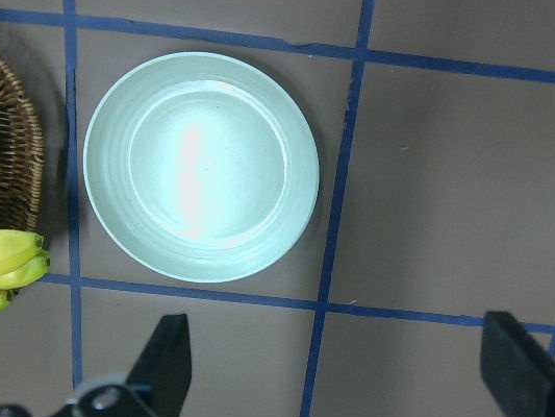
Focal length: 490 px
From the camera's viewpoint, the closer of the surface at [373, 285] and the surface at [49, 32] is the surface at [49, 32].
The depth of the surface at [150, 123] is 417 mm.
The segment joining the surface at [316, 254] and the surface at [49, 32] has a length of 296 mm.
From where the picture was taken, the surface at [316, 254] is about 459 mm away.
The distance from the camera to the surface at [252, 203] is 436 mm.
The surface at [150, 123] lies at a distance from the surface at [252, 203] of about 110 mm.
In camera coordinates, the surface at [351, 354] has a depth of 494 mm.
